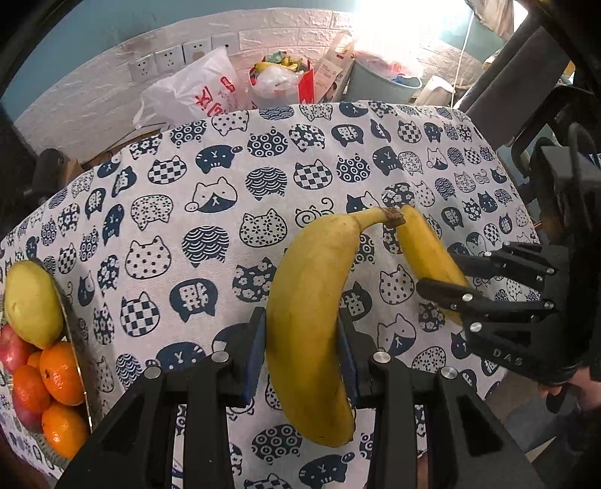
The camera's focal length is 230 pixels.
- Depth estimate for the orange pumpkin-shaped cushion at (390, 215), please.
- I don't see any orange pumpkin-shaped cushion in this image.
